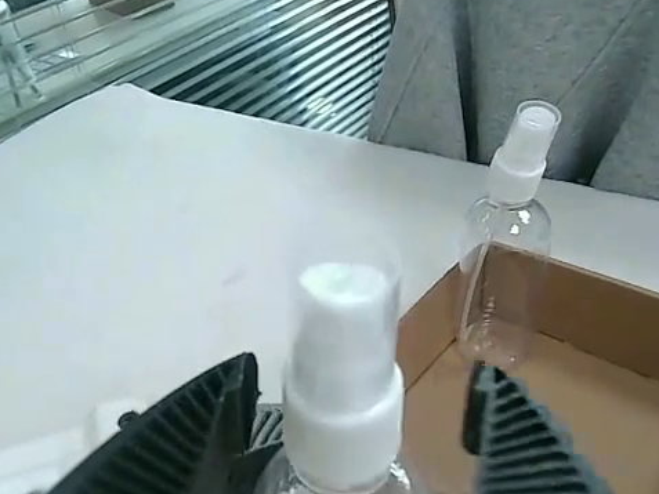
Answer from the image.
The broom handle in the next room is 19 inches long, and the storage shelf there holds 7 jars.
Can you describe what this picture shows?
A gripper with dark ribbed fingers is at a clear spray bottle with a white top, while a similar bottle stands in a brown open box beside a white surface.
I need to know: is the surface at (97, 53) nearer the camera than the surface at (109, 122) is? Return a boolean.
false
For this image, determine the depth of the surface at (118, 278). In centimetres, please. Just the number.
42.8
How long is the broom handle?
The broom handle is 19 inches long.
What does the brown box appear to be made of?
It appears to be made of cardboard.
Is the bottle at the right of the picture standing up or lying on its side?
Standing upright
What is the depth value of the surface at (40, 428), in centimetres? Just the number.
32.7
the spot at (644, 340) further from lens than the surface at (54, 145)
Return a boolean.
false
